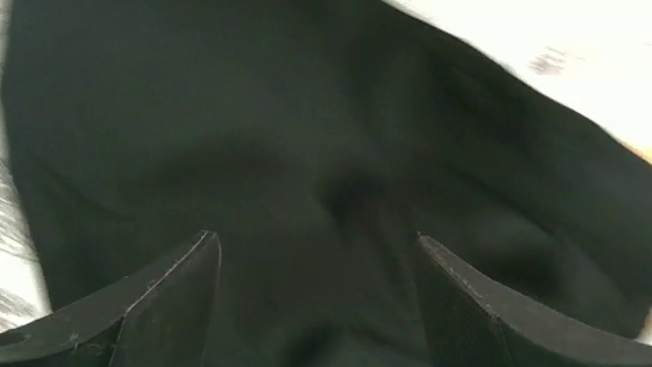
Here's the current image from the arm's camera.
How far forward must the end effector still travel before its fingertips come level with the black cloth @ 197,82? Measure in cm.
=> 7.7 centimeters
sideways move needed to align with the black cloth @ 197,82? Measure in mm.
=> left 46 millimeters
